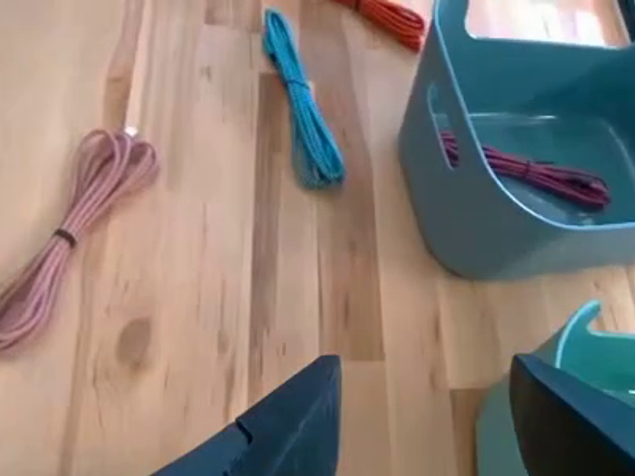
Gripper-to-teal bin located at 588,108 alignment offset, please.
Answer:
0.178 metres right, then 0.043 metres up
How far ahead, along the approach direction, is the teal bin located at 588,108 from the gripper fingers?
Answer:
0.410 metres
